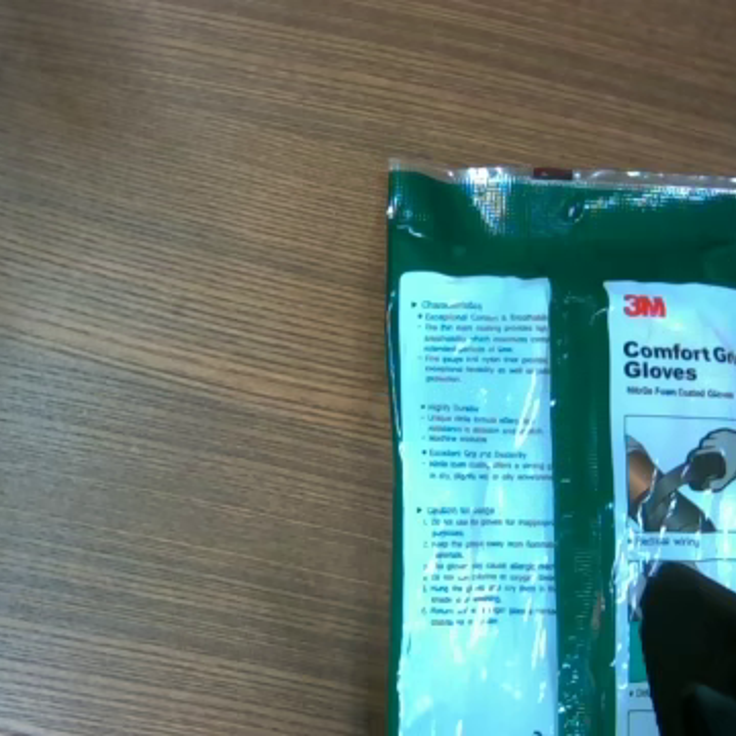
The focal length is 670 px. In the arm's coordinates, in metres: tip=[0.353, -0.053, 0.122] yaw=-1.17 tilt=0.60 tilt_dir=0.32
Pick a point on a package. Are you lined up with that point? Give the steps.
Package: at (573, 313)
Where the gripper would land if lowered straight down: (279, 524)
Error right in the picture ≈ 0.100 m
Error up in the picture ≈ 0.073 m
Picture right, in the arm's axes = (cos(yaw), sin(yaw)) = (cos(-1.17), sin(-1.17)) = (0.390, -0.921)
Picture up, in the arm's axes = (-sin(yaw), cos(yaw)) = (0.921, 0.390)
Move = error right * picture right + error up * picture up = 0.100 * (0.390, -0.921) + 0.073 * (0.921, 0.390) = (0.106, -0.064) m
New position = tip + move = (0.353, -0.053) + (0.106, -0.064) = (0.459, -0.117) m
Length of the move = sqrt(0.106^2 + (-0.064)^2) = 0.124 m
Lined up (within 0.02 m)? 0.124 >= 0.02, so no
